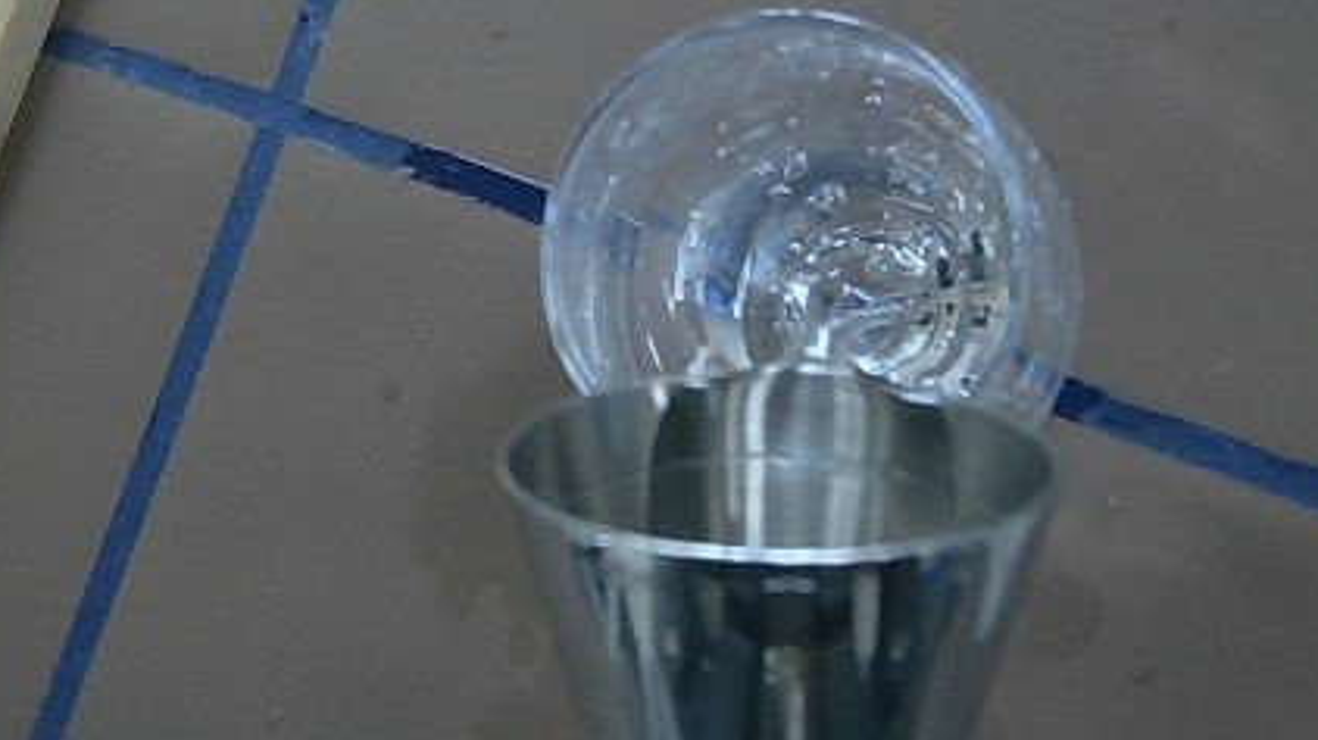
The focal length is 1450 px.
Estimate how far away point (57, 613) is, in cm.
42.0
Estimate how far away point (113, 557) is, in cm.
41.8
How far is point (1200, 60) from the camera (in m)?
0.363
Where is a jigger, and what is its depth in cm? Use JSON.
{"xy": [779, 554], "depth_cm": 15.1}
